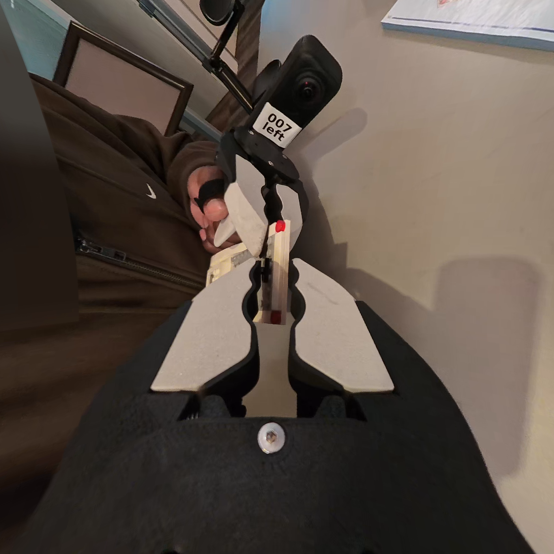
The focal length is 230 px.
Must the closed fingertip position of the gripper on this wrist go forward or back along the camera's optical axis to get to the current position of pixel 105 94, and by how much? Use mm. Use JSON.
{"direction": "forward", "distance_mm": 445}

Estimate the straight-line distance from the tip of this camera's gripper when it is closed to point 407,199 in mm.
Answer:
135

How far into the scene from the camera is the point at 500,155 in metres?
0.159

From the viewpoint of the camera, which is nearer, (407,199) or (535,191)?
(535,191)

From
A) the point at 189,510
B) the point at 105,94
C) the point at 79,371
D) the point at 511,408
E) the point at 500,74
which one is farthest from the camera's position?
the point at 105,94

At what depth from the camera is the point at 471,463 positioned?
4.9 centimetres

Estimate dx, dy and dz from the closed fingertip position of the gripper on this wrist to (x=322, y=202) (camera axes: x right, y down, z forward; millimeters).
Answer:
(52, -74, 116)

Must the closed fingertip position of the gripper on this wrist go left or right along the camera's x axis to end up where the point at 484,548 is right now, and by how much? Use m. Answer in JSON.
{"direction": "right", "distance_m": 0.034}

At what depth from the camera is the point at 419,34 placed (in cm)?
22.3

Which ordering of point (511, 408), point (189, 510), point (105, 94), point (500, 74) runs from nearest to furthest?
point (189, 510) → point (511, 408) → point (500, 74) → point (105, 94)

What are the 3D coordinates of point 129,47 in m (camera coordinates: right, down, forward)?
(-1.496, -2.329, 2.356)

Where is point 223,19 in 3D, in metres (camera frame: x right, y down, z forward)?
(-0.099, -0.478, 0.431)

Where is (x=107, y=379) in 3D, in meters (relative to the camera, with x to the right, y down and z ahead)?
(-0.155, 0.094, 0.213)

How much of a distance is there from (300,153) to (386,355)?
0.976 ft

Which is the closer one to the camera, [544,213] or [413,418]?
[413,418]

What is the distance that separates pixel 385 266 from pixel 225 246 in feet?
0.520

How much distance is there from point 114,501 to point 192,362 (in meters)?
0.032

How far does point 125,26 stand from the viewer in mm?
2213

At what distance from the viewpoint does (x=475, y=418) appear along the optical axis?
138 mm

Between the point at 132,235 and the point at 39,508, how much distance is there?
0.243 m

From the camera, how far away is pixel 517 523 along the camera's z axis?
0.390ft

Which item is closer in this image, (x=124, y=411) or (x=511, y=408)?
(x=124, y=411)

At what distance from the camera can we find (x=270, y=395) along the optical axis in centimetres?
24.8

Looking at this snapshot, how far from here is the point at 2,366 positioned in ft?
0.584

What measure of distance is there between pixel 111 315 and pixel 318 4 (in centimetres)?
51.8

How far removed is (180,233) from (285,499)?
0.282 meters

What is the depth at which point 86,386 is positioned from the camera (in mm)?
203
